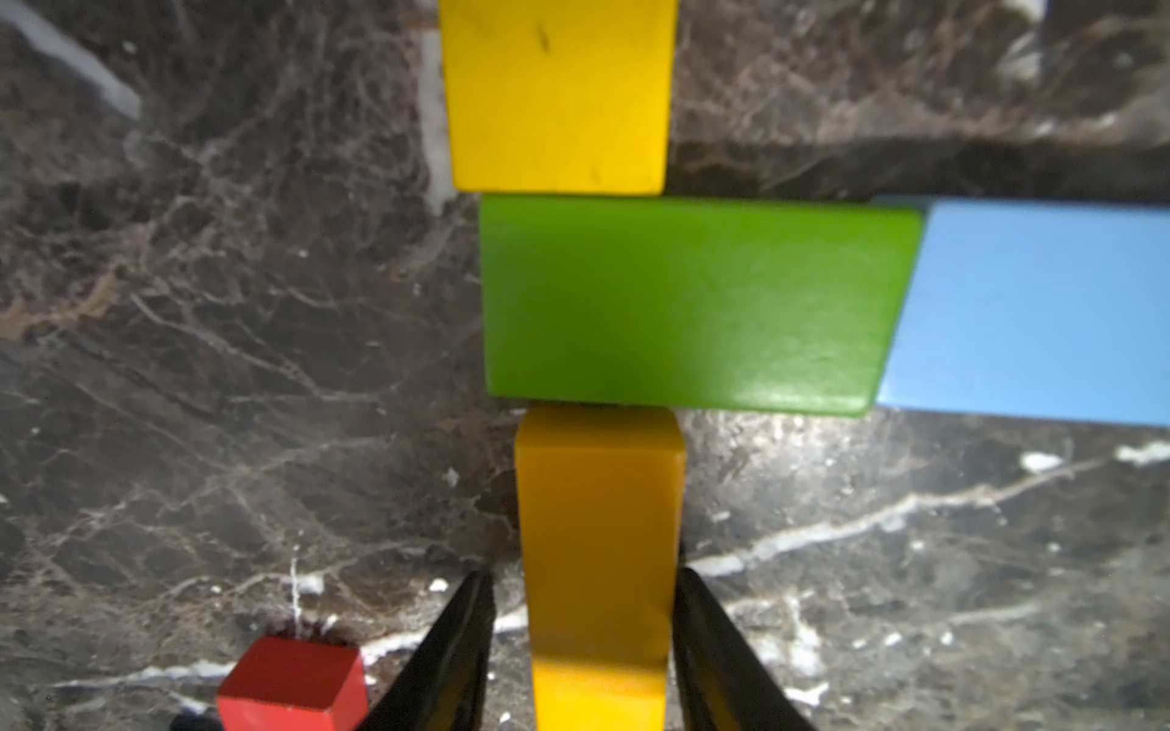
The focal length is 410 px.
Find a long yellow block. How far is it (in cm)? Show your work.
Location: (556, 95)
Endpoints: (446, 97), (670, 97)
Size in pixels = 670 - 446 = 224 px
Physical size ~ 2.9 cm
Distance = focal length * physical size / size in pixels = 410 * 2.9 / 224 = 5.3 cm
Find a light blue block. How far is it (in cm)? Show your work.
Location: (1039, 309)
Endpoints: (1022, 417), (1035, 203)
Size in pixels = sqrt((1035 - 1022)**2 + (417 - 203)**2) = 214 px
Physical size ~ 2.9 cm
Distance = focal length * physical size / size in pixels = 410 * 2.9 / 214 = 5.6 cm
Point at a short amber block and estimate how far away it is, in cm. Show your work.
Location: (598, 538)
Endpoints: (523, 568), (676, 568)
Size in pixels = 676 - 523 = 153 px
Physical size ~ 2.9 cm
Distance = focal length * physical size / size in pixels = 410 * 2.9 / 153 = 7.8 cm
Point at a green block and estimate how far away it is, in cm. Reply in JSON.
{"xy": [695, 304], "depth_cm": 5.9}
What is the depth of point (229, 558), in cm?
10.5
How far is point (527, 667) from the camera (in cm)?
11.0
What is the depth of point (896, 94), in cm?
6.2
